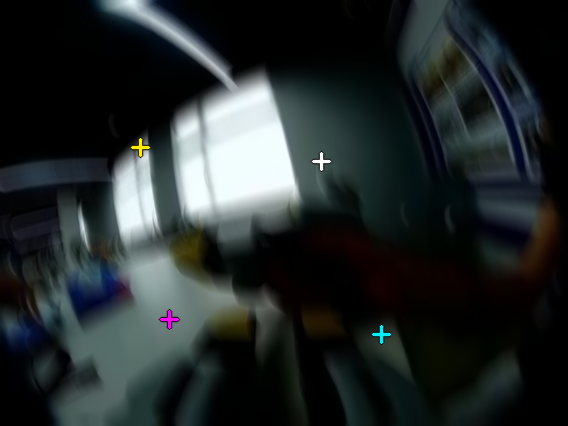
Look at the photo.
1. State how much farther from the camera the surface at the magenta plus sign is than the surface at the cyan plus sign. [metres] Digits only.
0.07
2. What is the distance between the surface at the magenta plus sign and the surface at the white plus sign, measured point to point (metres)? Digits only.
1.97
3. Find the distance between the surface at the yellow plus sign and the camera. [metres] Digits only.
2.76
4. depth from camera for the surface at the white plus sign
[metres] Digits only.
1.89
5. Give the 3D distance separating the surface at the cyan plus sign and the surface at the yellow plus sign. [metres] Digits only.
4.27
